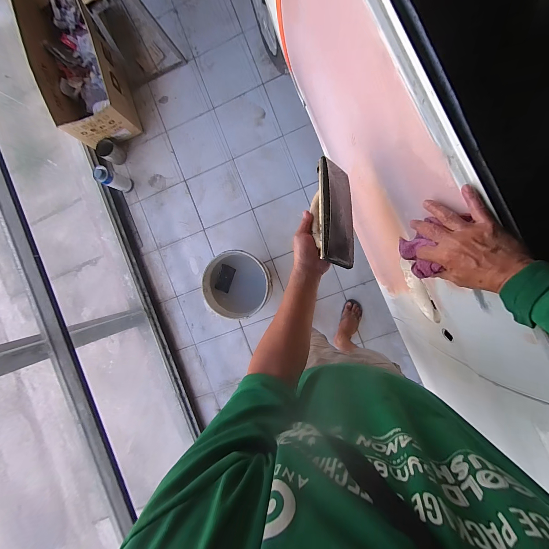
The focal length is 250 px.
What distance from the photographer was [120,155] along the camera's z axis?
1512 millimetres

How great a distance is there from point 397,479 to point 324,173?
1.567 feet

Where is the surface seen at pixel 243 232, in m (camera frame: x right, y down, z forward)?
(-0.179, -0.245, 1.486)

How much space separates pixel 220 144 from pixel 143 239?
2.428 ft

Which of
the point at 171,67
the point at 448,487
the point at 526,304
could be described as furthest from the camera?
the point at 171,67

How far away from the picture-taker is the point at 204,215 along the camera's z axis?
4.959 feet

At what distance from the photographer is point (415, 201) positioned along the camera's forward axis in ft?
1.624

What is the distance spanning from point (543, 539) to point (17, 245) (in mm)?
1435

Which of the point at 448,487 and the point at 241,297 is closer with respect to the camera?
the point at 448,487

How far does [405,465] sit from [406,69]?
561 mm

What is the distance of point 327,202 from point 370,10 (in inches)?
13.17

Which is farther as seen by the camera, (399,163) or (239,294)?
(239,294)

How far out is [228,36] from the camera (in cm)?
144.0

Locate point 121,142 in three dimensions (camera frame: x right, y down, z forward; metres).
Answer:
(-0.880, -0.760, 1.461)

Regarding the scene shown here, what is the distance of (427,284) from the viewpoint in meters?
0.556

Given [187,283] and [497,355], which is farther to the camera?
[187,283]

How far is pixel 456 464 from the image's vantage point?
0.248m

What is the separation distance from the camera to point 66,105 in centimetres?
139.6

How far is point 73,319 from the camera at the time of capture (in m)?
2.270

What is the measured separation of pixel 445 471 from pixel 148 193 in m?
1.730

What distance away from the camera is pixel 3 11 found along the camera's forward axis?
163.3cm

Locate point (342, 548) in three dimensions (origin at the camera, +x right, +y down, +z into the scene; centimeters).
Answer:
(4.2, 16.8, 15.6)

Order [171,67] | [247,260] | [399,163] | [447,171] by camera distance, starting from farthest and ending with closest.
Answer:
[171,67]
[247,260]
[399,163]
[447,171]
